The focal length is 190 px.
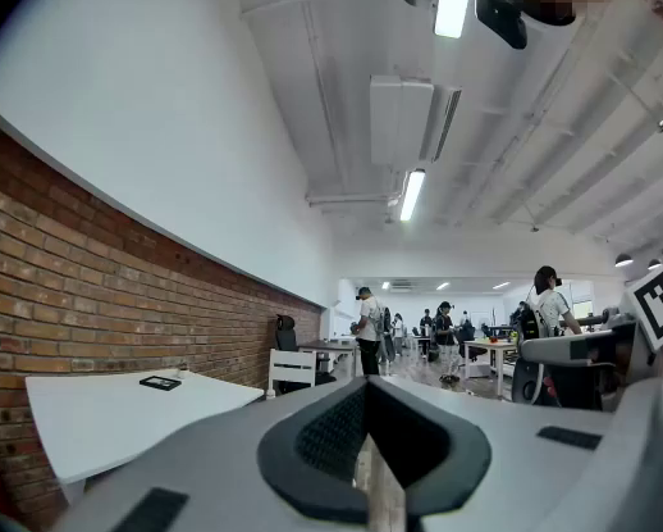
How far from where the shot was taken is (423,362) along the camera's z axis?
14.311ft

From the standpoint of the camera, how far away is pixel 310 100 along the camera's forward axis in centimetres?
164.3

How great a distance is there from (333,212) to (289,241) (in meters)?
1.622

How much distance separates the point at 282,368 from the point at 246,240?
39.56 inches

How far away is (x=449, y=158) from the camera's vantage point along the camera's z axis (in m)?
2.243

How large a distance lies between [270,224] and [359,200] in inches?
53.40

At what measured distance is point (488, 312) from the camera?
4154 millimetres

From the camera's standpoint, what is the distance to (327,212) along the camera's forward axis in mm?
3574

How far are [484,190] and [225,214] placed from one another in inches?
147.53

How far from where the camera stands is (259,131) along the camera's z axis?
1.459 m

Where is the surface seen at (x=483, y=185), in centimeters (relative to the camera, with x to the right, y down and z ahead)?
(254.1, -144.8, 258.7)

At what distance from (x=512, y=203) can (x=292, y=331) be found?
4544mm

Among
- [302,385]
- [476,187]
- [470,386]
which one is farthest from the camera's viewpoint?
[476,187]

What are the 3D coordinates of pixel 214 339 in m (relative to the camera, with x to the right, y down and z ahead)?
(-0.829, 0.492, 1.224)

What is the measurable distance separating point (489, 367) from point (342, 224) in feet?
13.575

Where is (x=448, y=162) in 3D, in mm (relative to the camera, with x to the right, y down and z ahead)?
(1643, -1549, 2315)

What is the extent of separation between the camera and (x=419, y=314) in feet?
15.647

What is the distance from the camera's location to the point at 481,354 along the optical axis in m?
3.247

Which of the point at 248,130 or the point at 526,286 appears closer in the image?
the point at 248,130

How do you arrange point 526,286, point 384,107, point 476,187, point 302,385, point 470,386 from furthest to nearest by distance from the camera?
point 526,286 > point 476,187 > point 470,386 > point 302,385 > point 384,107

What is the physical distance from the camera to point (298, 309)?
9.108 ft

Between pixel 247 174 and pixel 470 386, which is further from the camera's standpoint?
pixel 470 386

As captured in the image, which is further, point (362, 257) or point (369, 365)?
point (362, 257)
